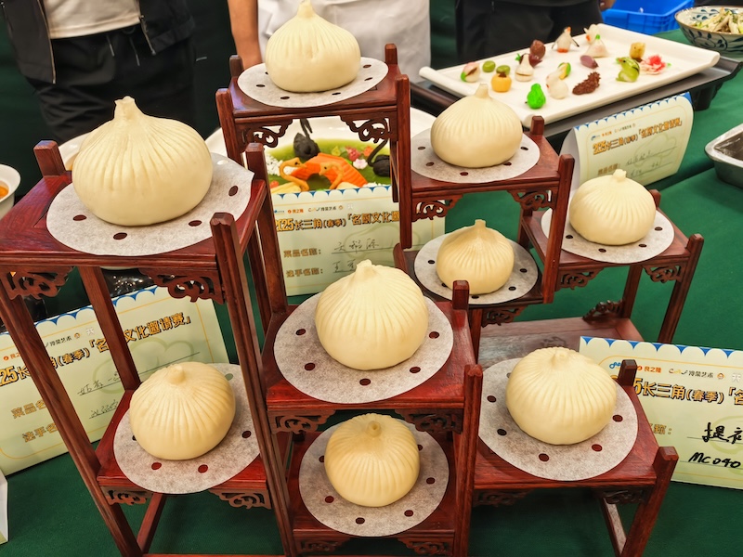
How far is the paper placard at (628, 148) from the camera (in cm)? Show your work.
Edge pixels: (560, 153), (693, 112)
True size ≈ 21.1 cm
Size in the image = √((693 - 560)² + (153 - 112)²) = 139 px
Focal length ≈ 580 px
Depth = focal length · true size / size in the image = 580 · 21.1 / 139 = 88.0 cm
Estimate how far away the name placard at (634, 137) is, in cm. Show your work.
Edge pixels: (560, 153), (693, 112)
True size ≈ 21.2 cm
Size in the image = √((693 - 560)² + (153 - 112)²) = 139 px
Depth = focal length · true size / size in the image = 580 · 21.2 / 139 = 88.5 cm
